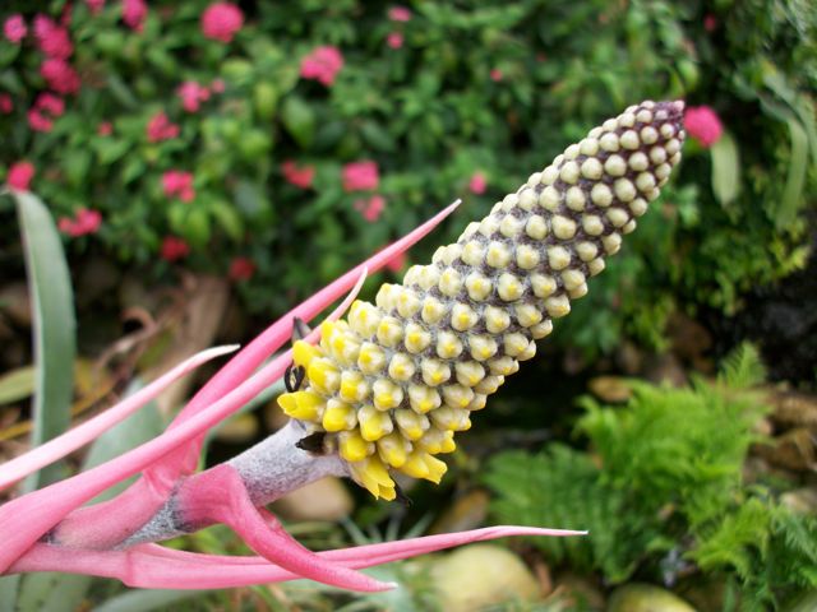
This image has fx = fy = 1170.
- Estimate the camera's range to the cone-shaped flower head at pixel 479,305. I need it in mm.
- Estimated at 353 mm.
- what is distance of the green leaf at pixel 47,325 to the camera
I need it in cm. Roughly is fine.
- Roughly 51 cm from the viewpoint.
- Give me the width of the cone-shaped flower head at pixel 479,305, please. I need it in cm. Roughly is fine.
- I'd estimate 4 cm.
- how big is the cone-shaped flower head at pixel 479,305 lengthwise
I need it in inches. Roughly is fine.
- 6 in end to end.
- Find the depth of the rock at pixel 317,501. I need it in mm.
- The depth is 794 mm.
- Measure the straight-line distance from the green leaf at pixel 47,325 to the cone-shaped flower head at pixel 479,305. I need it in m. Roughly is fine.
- It's about 0.24 m.
